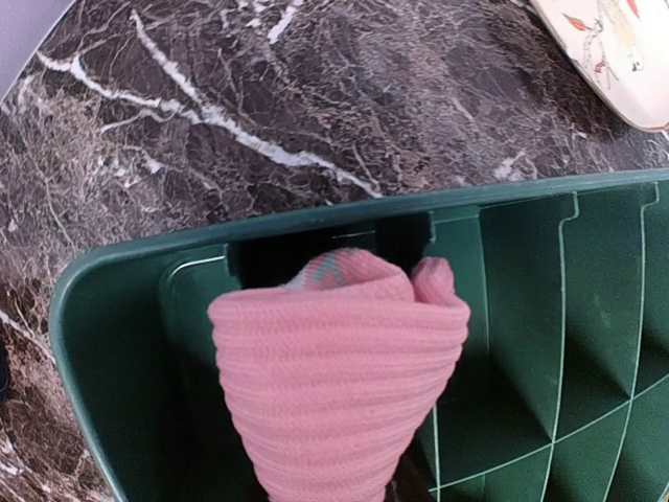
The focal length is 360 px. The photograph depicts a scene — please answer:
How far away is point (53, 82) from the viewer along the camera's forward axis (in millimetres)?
155

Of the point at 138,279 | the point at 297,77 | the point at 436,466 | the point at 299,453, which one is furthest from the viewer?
the point at 297,77

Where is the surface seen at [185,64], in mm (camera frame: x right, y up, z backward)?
(-75, 100, -163)

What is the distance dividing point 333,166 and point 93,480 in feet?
0.85

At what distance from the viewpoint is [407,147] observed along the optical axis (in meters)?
0.18

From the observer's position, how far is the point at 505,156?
0.18 meters

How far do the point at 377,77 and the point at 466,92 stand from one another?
0.172 ft

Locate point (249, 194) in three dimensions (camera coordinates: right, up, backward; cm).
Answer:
(-3.8, 2.9, -17.3)

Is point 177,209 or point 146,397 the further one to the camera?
point 177,209

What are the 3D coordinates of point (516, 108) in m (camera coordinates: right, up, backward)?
(0.114, 0.086, -0.182)

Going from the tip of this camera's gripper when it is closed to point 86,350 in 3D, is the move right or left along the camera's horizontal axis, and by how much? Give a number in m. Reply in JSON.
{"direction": "left", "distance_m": 0.084}

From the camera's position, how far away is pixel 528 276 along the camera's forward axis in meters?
0.14

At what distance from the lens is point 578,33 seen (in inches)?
6.71

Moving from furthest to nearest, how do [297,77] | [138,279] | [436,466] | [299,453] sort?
[297,77]
[138,279]
[436,466]
[299,453]

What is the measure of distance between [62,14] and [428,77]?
233mm

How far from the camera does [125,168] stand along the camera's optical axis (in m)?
0.17

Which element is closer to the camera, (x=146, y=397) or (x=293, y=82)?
(x=146, y=397)

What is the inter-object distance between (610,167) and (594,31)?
0.330 ft

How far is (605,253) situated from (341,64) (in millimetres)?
174

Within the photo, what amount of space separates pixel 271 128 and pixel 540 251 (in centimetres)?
13.8

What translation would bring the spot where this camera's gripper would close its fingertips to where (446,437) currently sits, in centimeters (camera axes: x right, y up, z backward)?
(5.6, -3.5, -5.8)

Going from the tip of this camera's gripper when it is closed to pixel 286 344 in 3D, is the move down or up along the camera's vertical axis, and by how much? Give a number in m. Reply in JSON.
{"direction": "up", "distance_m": 0.039}

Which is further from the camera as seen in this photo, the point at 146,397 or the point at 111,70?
the point at 111,70

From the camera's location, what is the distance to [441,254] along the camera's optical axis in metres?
0.18

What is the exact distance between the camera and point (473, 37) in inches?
6.92

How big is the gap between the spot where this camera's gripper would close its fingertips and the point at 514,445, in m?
0.05

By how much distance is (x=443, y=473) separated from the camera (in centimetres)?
12.8
